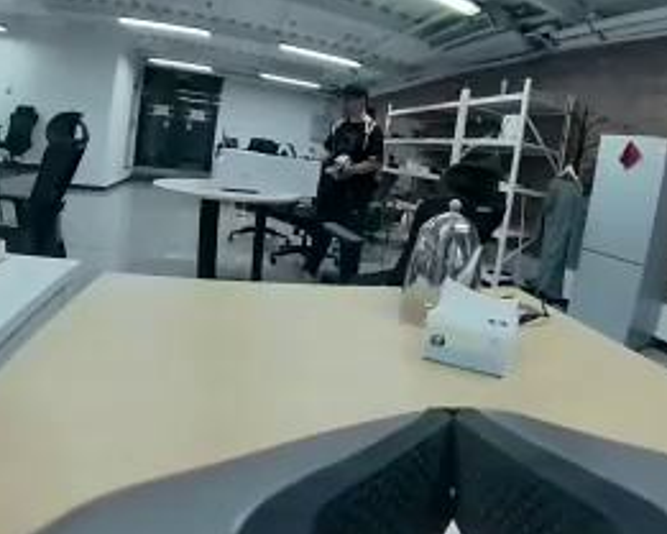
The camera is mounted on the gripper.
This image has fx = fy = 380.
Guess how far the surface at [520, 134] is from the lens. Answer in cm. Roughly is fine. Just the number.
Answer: 285
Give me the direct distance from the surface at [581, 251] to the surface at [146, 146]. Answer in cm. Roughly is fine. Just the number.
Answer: 576
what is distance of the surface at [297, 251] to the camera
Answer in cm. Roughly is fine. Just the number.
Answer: 380
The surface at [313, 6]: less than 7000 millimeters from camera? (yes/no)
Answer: Yes.
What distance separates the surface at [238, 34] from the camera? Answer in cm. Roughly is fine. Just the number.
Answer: 481
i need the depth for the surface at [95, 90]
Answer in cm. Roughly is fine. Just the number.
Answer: 494
